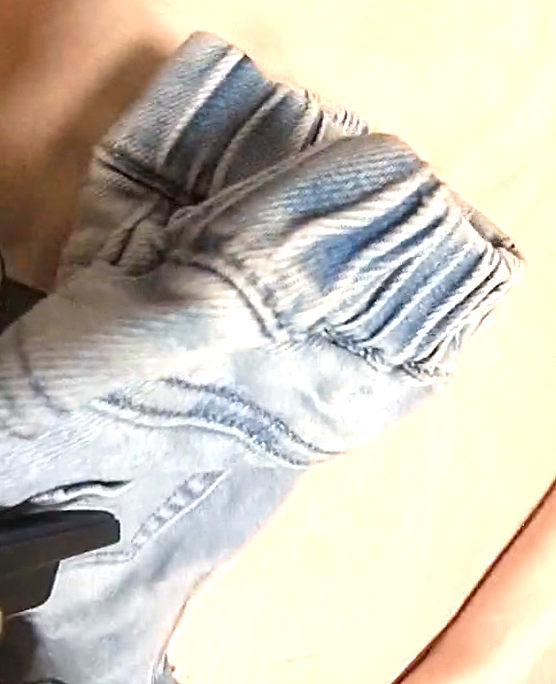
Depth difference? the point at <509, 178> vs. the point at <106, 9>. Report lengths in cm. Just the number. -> 11.8
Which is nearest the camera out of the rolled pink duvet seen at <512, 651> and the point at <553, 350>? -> point at <553, 350>
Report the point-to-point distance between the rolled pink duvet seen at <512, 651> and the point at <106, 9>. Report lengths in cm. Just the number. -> 55.2
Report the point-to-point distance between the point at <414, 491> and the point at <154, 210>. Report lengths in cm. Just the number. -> 27.2
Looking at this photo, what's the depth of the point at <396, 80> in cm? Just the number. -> 18.9
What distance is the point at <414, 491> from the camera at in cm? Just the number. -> 32.8
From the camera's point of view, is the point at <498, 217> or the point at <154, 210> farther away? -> point at <498, 217>
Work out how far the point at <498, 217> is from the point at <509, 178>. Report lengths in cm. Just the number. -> 1.9
